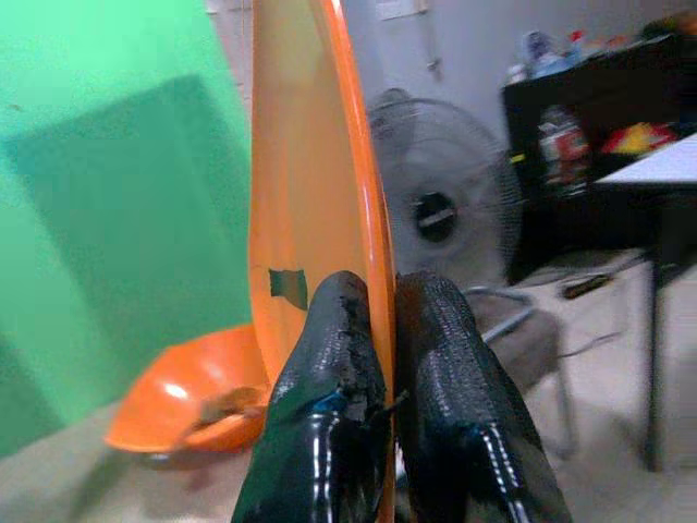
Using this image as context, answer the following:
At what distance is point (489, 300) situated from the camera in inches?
39.64

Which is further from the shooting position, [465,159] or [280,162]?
[465,159]

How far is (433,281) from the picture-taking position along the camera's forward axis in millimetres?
82

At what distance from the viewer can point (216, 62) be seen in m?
0.567

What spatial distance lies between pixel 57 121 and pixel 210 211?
0.198 metres

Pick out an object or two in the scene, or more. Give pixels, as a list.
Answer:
- plate (294, 163)

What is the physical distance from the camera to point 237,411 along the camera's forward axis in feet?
1.351

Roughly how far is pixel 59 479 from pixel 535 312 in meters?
0.867

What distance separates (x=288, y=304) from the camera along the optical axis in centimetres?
20.4

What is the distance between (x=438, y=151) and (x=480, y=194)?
121 mm

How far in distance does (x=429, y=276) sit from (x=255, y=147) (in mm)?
141

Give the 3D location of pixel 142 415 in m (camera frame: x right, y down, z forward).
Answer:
(-0.206, 0.158, 0.447)

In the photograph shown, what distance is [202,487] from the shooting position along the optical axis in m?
0.360

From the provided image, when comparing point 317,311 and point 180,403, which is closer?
point 317,311

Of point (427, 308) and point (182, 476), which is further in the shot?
point (182, 476)

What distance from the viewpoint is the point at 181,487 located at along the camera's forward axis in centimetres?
36.8

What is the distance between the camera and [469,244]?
34.33 inches

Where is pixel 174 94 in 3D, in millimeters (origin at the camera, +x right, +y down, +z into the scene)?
(-215, -207, 553)
